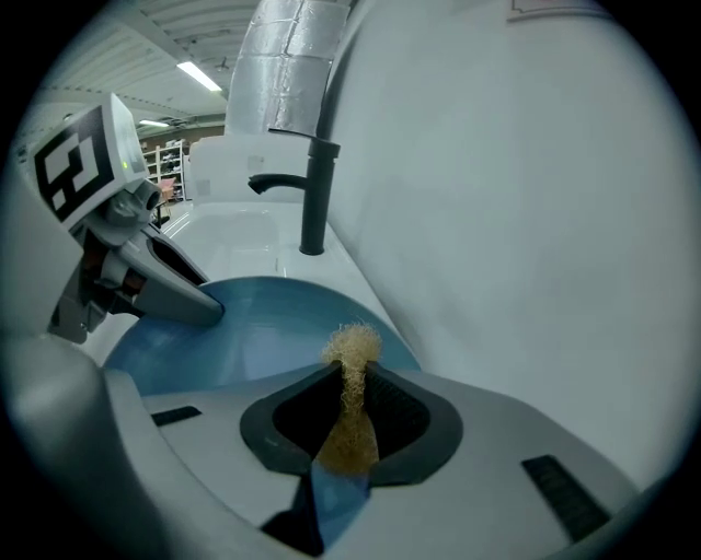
the tan scrub sponge near <352, 411> camera range ... 97mm
nearer to lens (the spot at <218, 365> / the spot at <394, 310>) ... the spot at <218, 365>
farther item, the spot at <360, 293> vs the spot at <432, 331> ... the spot at <360, 293>
